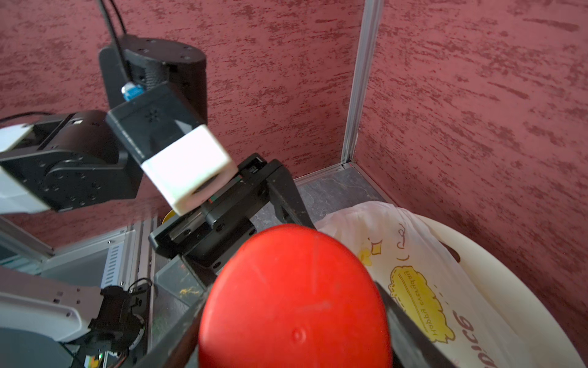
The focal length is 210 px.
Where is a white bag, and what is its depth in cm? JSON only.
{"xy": [407, 261], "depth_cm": 29.5}
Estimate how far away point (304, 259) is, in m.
0.07
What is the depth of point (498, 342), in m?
0.22
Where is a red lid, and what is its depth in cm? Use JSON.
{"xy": [295, 307], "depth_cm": 6.6}
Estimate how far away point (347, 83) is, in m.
0.66
